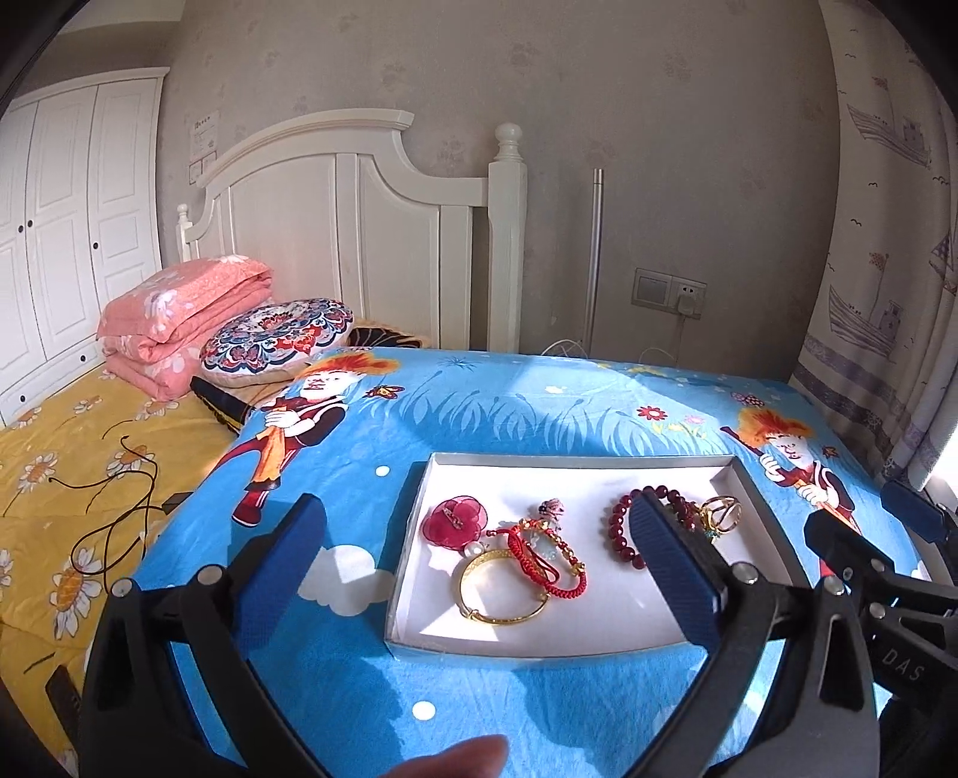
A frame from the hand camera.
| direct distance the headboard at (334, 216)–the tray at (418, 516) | 36.8 inches |
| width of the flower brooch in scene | 1.8 inches |
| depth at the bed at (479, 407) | 16.8 inches |
